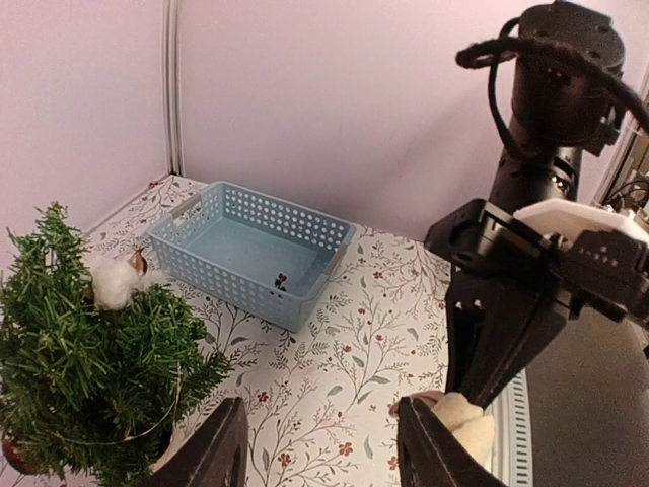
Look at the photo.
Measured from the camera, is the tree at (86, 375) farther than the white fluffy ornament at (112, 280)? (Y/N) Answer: N
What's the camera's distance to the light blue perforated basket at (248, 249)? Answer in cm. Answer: About 63.1cm
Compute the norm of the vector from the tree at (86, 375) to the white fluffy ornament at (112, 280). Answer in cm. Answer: About 7.5cm
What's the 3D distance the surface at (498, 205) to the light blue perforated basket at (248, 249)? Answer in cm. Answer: About 51.0cm
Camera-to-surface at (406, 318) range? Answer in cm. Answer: About 54.7cm
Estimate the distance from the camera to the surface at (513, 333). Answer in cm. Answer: About 14.3cm
